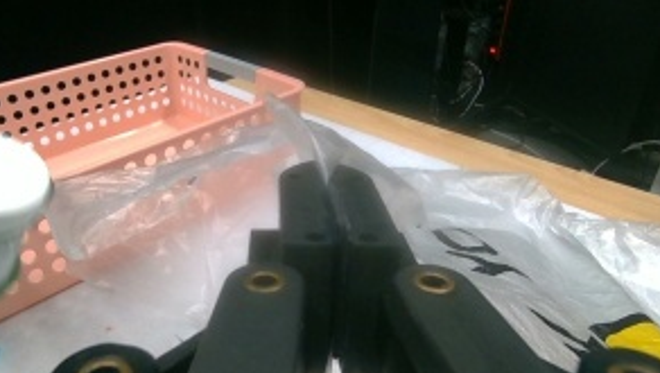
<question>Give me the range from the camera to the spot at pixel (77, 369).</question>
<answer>Roughly 0.054 metres from the viewpoint.</answer>
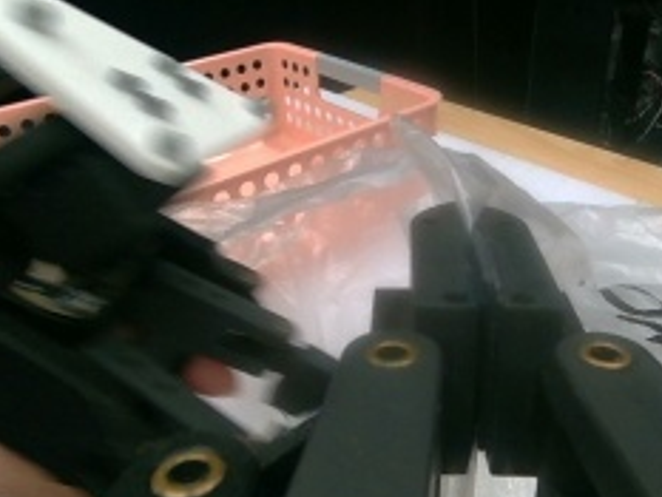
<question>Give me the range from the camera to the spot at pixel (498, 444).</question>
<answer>Roughly 0.081 metres from the viewpoint.</answer>
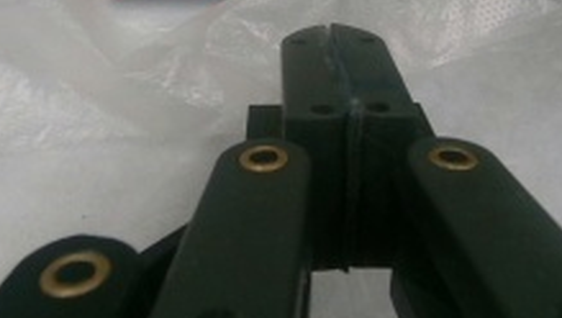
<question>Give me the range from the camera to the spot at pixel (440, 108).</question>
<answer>Roughly 0.132 metres from the viewpoint.</answer>
